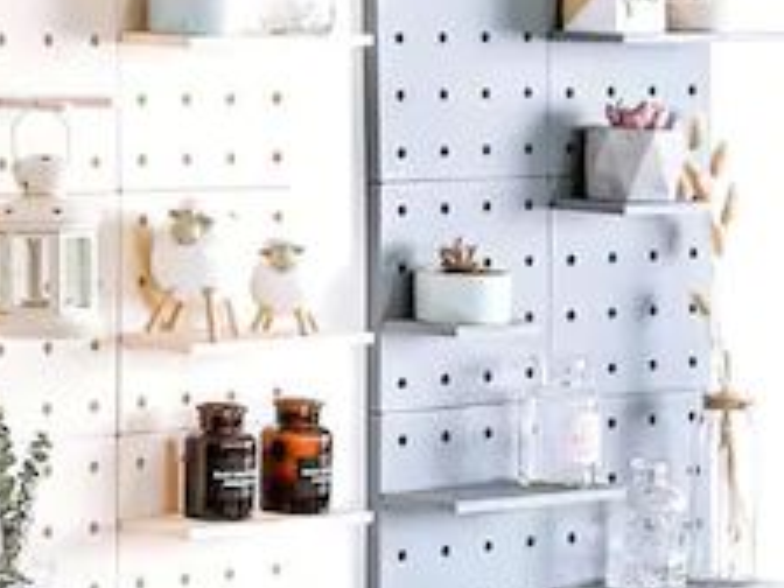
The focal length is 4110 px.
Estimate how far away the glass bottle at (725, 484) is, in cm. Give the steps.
Endpoints: (728, 387), (731, 582)
Physical size ≈ 18.7 cm
Size in the image = √((731 - 728)² + (582 - 387)²) = 195 px
Depth = focal length · physical size / size in the image = 4110 · 18.7 / 195 = 394.1 cm
